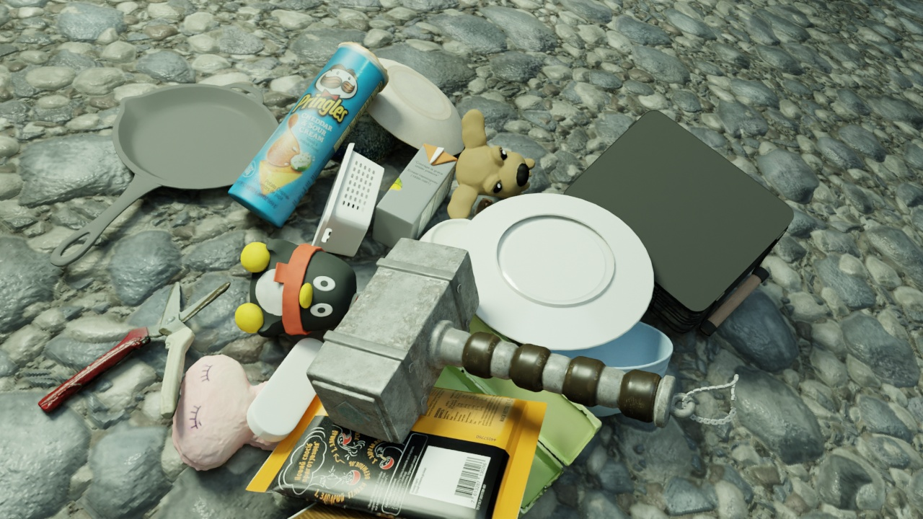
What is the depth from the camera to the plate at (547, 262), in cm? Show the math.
Edge pixels: (472, 271), (654, 272)
Actual size across the line of sight ≈ 18.9 cm
Apparent size = √((654 - 472)² + (272 - 271)²) = 182 px
Focal length ≈ 660 px
Depth = focal length × actual size / apparent size = 660 × 18.9 / 182 = 68.5 cm
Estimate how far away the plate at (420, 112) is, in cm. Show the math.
Edge pixels: (375, 97), (462, 149)
Actual size across the line of sight ≈ 13.8 cm
Apparent size = √((462 - 375)² + (149 - 97)²) = 101 px
Depth = focal length × actual size / apparent size = 660 × 13.8 / 101 = 90.2 cm
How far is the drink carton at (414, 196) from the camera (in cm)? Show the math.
Edge pixels: (445, 150), (383, 244)
Actual size across the line of sight ≈ 13.7 cm
Apparent size = √((445 - 383)² + (244 - 150)²) = 113 px
Depth = focal length × actual size / apparent size = 660 × 13.7 / 113 = 80.0 cm
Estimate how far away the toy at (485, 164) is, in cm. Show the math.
Edge pixels: (468, 110), (468, 216)
Actual size across the line of sight ≈ 13.1 cm
Apparent size = 216 - 110 = 106 px
Depth = focal length × actual size / apparent size = 660 × 13.1 / 106 = 81.6 cm
